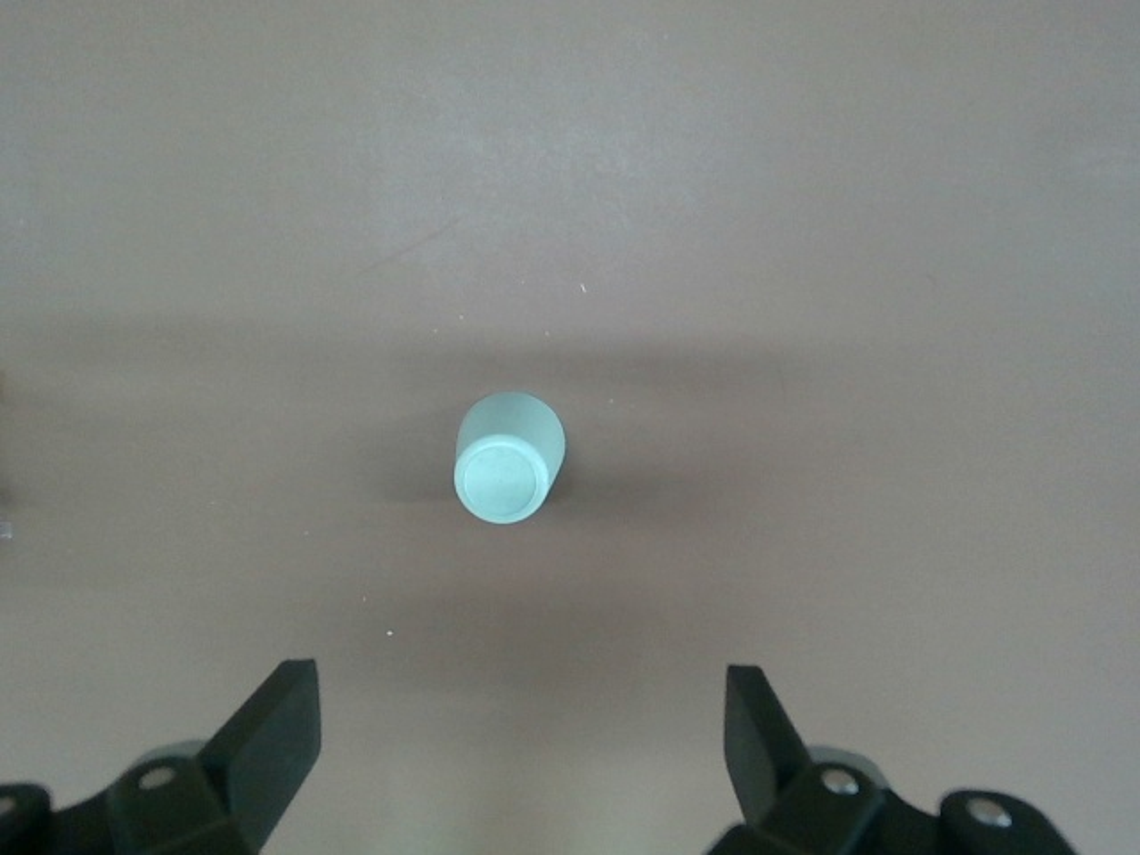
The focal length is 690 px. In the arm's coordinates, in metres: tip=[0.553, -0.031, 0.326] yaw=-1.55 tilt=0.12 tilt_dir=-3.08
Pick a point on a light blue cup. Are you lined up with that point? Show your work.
Light blue cup: at (512, 437)
Going straight down, the gripper lands at: (551, 409)
Offset right in the image ≈ -0.022 m
Offset up in the image ≈ -0.002 m
Image right, in the arm's axes = (cos(yaw), sin(yaw)) = (cos(-1.55), sin(-1.55)) = (0.021, -1.000)
Image up, in the arm's axes = (-sin(yaw), cos(yaw)) = (1.000, 0.021)
Move = offset right × image right + offset up × image up = -0.022 × (0.021, -1.000) + (-0.002) × (1.000, 0.021) = (-0.002, 0.022) m
Target = tip + move = (0.553, -0.031) + (-0.002, 0.022) = (0.551, -0.009) m
Length of the move = √((-0.002)² + 0.022²) = 0.022 m
Lined up (within 0.02 m)? 0.022 ≥ 0.02, so no
